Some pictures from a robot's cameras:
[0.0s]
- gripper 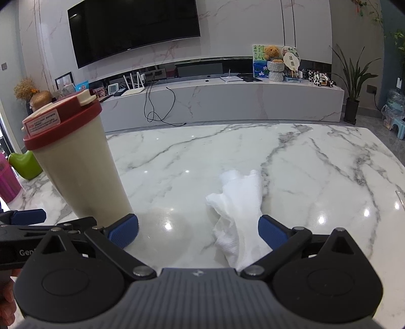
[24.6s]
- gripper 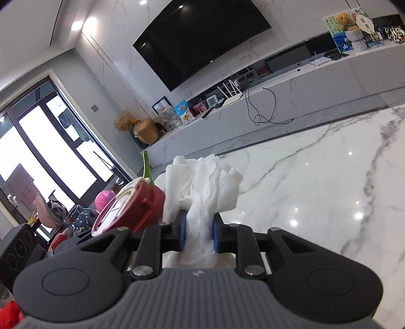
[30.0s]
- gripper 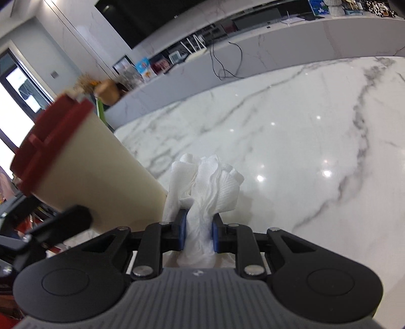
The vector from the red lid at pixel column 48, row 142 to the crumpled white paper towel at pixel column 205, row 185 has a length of 4.1 inches.
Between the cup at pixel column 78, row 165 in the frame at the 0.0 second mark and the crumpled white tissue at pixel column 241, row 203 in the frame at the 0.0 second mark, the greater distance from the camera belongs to the crumpled white tissue.
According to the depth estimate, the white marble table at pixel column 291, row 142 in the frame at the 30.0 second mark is 8.2 inches from the camera.
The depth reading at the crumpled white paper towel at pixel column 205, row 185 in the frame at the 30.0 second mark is 5.0 inches.
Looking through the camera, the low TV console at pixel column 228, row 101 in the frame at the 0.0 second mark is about 51.9 inches away.
